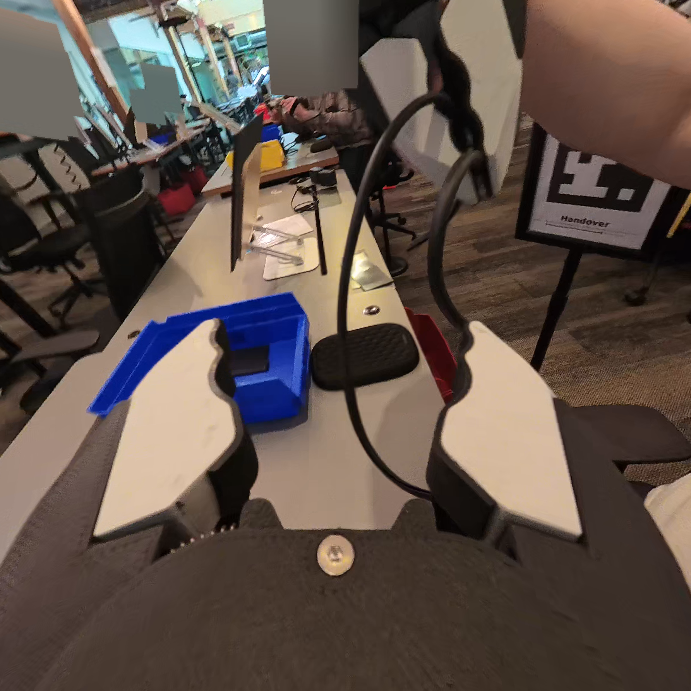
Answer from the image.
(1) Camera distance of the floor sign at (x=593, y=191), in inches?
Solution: Depth: 22.1 in.
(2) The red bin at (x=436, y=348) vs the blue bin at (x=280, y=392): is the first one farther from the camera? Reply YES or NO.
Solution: YES
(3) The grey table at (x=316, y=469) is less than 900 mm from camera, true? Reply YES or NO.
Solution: YES
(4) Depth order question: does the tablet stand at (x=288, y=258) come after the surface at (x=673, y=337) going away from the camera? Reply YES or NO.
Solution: NO
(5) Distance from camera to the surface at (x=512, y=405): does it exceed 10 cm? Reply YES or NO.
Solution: NO
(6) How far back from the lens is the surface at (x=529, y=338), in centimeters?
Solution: Depth: 143.0 cm.
